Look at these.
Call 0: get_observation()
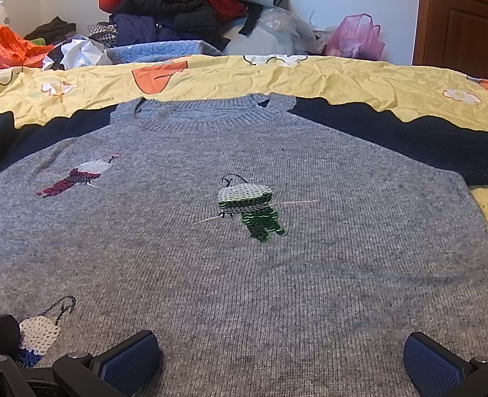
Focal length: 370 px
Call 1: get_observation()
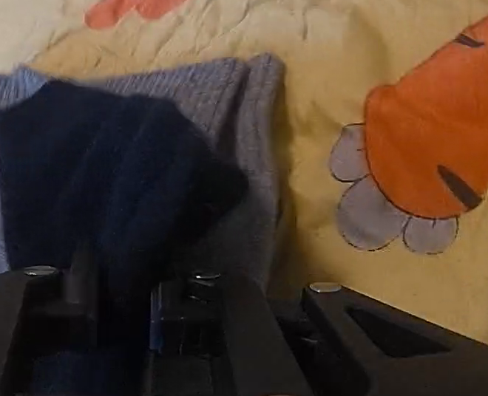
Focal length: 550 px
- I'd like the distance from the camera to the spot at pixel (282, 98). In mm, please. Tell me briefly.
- 186 mm from the camera.
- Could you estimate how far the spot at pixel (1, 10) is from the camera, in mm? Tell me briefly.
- 355 mm, roughly.
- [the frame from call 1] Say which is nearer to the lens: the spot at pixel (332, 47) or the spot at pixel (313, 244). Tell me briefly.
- The spot at pixel (313, 244) is closer.
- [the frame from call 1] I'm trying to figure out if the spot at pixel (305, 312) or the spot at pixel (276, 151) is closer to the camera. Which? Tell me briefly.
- Closer: the spot at pixel (305, 312)
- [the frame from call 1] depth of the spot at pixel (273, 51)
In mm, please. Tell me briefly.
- Its depth is about 197 mm.
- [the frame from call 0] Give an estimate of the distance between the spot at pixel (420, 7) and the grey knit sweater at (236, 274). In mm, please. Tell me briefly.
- Looks like 2241 mm.
